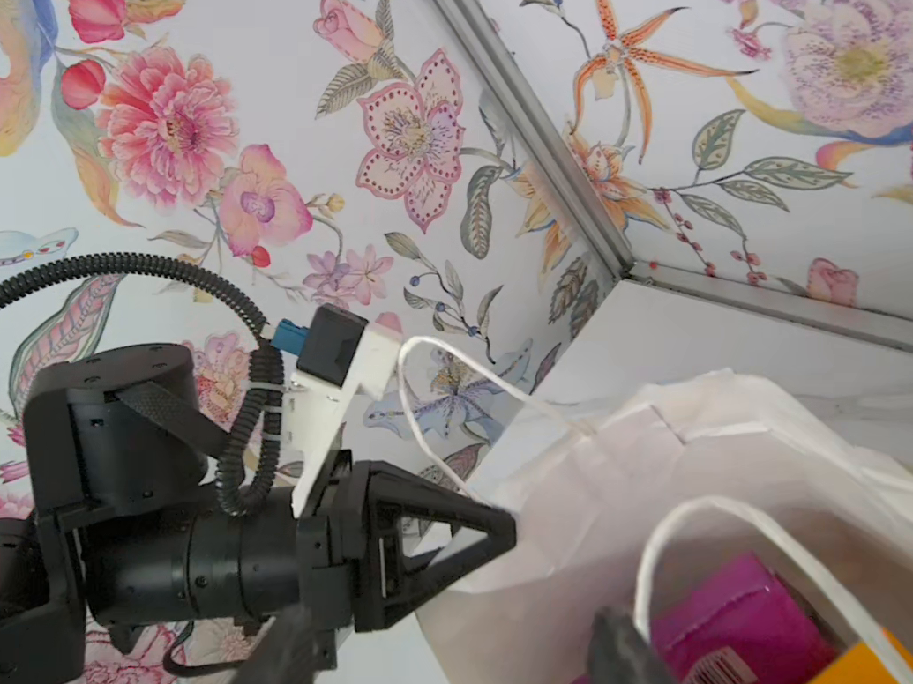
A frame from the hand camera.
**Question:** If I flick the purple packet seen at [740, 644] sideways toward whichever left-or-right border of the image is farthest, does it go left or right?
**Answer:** Left.

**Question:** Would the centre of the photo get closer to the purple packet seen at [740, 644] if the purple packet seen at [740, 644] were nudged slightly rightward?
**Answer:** No.

